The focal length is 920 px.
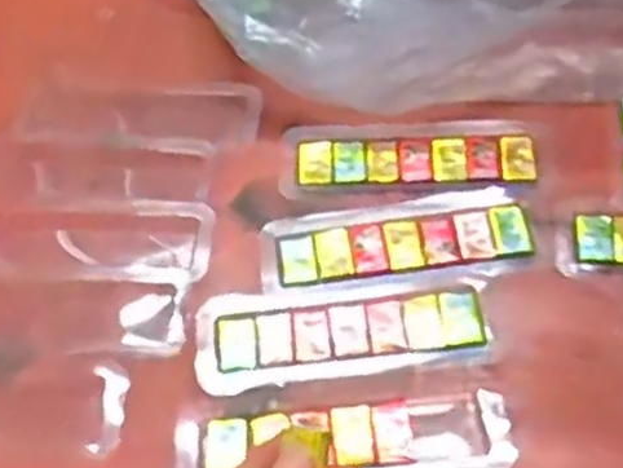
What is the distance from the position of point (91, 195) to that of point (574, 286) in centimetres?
24.8

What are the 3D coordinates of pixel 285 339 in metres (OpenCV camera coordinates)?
(-0.012, 0.048, 0.426)

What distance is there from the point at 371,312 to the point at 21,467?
0.558 feet

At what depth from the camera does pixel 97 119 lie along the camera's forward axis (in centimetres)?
51.4

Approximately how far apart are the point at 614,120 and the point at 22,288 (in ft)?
1.026

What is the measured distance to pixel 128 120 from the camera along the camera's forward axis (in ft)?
1.675

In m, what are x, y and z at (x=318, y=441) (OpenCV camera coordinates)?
(0.002, 0.075, 0.340)

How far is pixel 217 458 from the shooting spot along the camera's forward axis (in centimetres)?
39.5

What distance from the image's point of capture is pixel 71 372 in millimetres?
428

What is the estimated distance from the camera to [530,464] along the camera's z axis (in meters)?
0.389

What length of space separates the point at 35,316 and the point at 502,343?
0.222m

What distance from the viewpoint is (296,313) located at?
43.2 cm

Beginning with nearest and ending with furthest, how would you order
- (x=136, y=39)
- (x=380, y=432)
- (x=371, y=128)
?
(x=380, y=432), (x=371, y=128), (x=136, y=39)

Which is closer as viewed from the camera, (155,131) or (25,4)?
(155,131)

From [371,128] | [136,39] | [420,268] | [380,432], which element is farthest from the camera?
[136,39]

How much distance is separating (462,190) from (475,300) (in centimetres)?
6.0

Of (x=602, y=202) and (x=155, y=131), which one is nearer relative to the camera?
(x=602, y=202)

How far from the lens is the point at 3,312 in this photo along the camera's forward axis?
44.9cm

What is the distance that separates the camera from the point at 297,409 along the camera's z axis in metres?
0.408

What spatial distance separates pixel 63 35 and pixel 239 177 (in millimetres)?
163

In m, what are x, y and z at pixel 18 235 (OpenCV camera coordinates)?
(-0.152, 0.001, 0.471)

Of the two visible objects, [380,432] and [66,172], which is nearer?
[380,432]

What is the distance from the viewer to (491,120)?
0.487 meters
